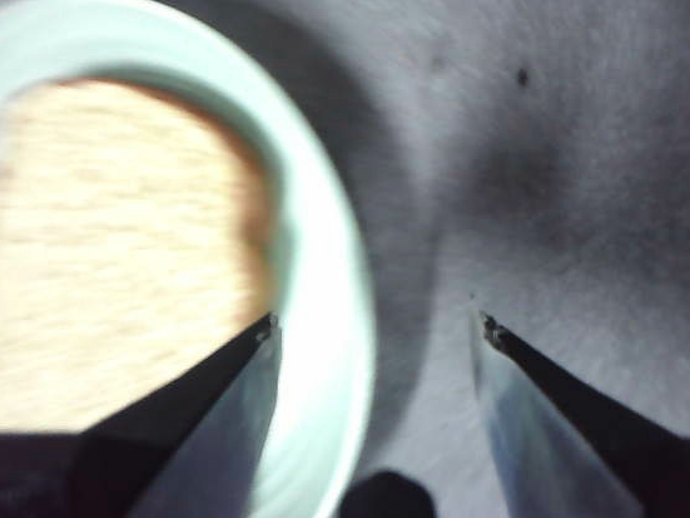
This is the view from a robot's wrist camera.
the bread depth along approach from fingertips: 2.0in
left or right from the fingertips to the bread: left
